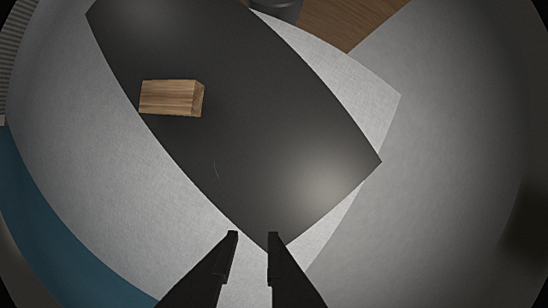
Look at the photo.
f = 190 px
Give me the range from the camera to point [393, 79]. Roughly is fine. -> 83 cm
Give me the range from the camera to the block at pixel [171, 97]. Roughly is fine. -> 19 cm
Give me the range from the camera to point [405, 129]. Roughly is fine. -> 87 cm
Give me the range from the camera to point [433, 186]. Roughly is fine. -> 94 cm
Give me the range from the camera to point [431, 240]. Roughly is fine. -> 101 cm
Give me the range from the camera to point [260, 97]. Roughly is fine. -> 23 cm
